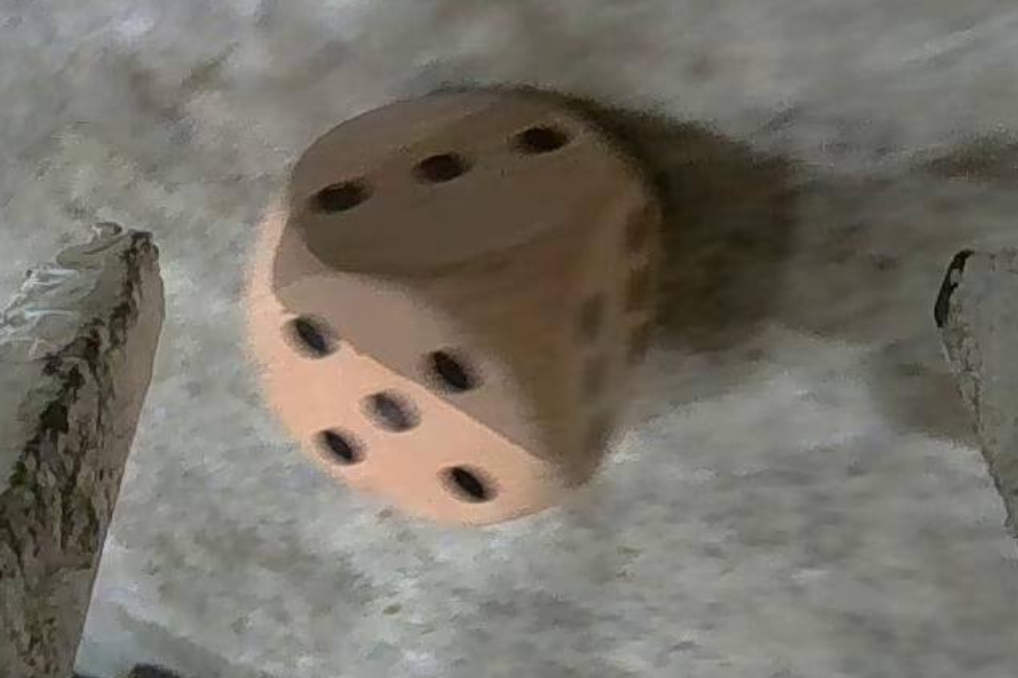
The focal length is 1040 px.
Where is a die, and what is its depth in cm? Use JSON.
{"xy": [457, 238], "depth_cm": 13.5}
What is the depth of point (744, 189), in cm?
15.8
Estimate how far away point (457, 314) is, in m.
0.130
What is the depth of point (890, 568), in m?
0.196
